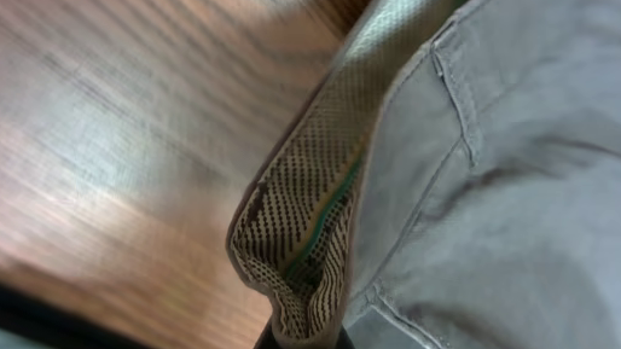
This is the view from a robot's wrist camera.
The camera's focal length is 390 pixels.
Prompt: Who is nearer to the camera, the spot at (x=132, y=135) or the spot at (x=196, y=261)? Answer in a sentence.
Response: The closer one is the spot at (x=132, y=135).

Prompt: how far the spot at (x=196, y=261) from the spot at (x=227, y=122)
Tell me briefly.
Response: Close to 8.3 cm.

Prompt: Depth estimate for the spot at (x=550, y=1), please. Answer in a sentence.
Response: It's roughly 16.8 cm from the lens.

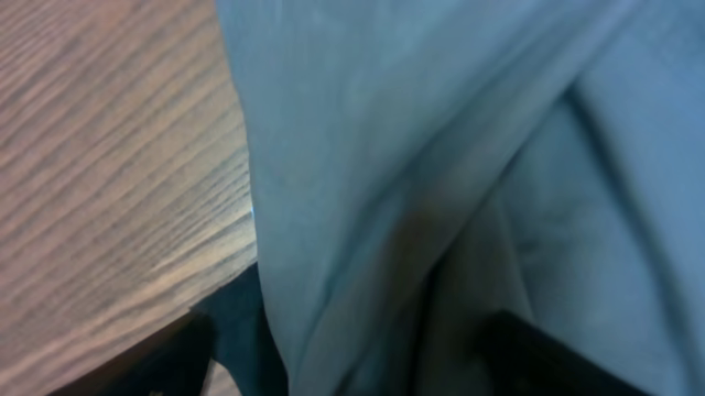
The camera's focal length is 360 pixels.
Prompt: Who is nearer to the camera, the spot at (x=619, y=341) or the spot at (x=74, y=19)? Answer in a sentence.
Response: The closer one is the spot at (x=619, y=341).

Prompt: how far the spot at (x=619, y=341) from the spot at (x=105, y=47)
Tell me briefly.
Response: Close to 25.2 cm.

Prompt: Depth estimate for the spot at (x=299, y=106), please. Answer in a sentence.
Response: It's roughly 15.7 cm from the lens.

